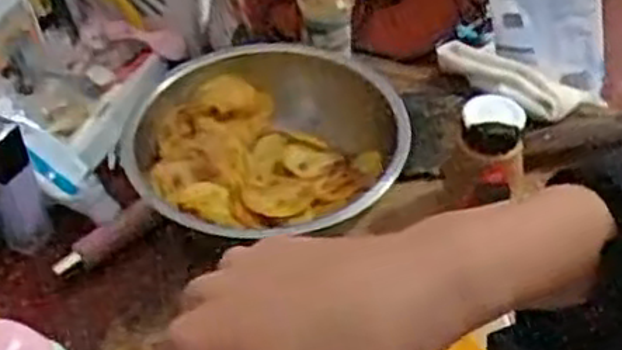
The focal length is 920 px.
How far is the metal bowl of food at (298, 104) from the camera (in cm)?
74.5
